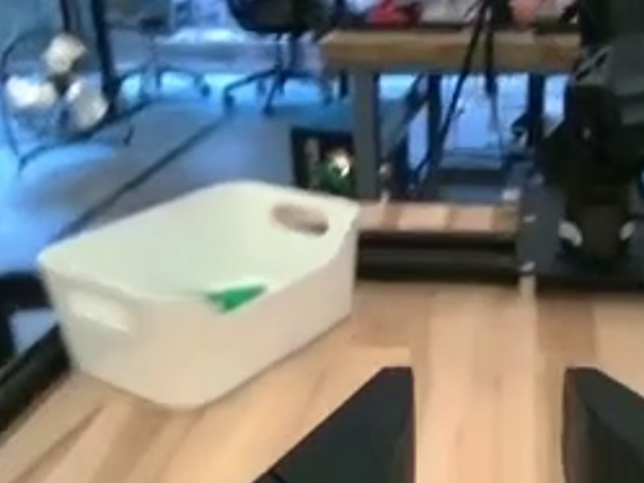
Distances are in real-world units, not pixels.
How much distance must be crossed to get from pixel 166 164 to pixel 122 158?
0.826 ft

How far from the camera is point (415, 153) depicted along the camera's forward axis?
9.229ft

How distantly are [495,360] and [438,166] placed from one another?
2242mm

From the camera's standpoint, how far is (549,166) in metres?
0.640

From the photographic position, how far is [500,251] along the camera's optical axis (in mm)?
696

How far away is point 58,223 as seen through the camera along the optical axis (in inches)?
133.17

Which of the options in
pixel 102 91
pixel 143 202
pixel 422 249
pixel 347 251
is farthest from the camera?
pixel 102 91

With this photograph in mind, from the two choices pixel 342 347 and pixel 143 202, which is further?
pixel 143 202

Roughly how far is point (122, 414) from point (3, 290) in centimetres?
15.7

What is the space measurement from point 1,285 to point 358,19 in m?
1.595

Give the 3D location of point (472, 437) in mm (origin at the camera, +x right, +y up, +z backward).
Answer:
(88, -114, -479)

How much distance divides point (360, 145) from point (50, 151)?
2.610m

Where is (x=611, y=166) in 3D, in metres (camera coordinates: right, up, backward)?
(0.216, 0.056, -0.607)

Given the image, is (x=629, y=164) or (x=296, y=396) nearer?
(x=296, y=396)

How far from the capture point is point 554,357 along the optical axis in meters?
0.557

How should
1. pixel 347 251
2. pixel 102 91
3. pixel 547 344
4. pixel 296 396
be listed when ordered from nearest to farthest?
1. pixel 296 396
2. pixel 547 344
3. pixel 347 251
4. pixel 102 91

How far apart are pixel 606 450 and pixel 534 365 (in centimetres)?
48.3

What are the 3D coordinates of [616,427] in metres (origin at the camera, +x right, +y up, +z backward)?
(0.030, -0.019, -0.082)

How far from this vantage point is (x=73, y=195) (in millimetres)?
3695

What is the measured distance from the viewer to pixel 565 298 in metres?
0.637

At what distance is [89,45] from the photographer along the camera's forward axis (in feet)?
13.722

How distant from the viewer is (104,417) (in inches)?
20.93

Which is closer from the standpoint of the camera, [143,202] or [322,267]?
[322,267]
